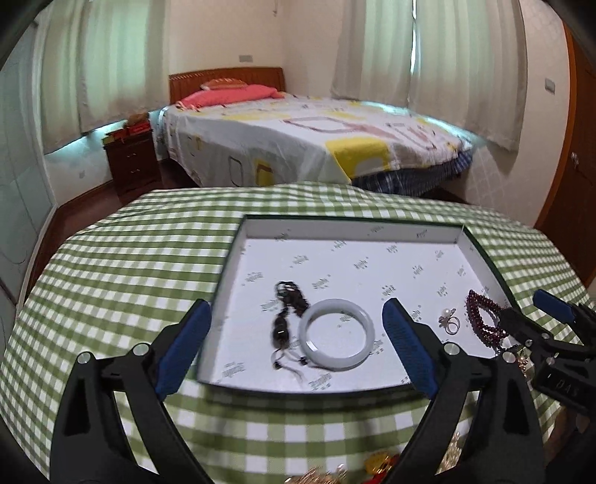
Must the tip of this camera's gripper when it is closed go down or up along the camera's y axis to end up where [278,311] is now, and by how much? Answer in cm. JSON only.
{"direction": "down", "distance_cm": 3.4}

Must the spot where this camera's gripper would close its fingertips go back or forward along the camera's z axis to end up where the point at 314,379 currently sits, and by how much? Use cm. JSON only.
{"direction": "forward", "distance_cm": 3.0}

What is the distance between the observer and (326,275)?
0.833ft

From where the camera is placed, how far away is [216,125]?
796 mm

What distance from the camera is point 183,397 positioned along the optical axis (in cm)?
13.8

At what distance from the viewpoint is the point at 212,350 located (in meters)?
0.167

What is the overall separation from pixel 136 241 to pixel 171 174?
6.135ft

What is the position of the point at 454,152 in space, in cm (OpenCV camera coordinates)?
(88.5, -49.5, 99.5)

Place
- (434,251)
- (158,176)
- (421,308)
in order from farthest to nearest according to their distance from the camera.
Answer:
1. (158,176)
2. (434,251)
3. (421,308)

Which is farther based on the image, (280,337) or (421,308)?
(421,308)

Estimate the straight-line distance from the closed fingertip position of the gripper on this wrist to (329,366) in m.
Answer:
0.081

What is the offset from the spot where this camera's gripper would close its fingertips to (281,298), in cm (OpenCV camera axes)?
(-1.5, 2.2, 9.1)

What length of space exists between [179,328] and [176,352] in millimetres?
12

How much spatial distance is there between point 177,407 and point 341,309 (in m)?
0.176

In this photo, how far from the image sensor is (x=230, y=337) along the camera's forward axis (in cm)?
18.9

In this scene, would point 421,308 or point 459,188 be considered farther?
point 459,188

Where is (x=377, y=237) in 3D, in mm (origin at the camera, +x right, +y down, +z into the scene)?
(110, -4, 302)

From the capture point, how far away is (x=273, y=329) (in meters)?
0.185

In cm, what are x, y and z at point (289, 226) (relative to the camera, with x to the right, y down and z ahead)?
(-0.9, -1.8, 29.6)

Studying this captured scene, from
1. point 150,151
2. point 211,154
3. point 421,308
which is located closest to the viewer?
point 421,308

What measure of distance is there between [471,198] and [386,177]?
1304mm

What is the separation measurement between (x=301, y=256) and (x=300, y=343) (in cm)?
11.8

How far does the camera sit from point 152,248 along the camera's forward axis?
0.927 ft

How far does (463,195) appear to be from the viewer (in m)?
1.379

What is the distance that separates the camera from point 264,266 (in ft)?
0.864

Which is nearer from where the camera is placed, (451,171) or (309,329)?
(309,329)

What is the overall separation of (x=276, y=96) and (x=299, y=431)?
7.586ft
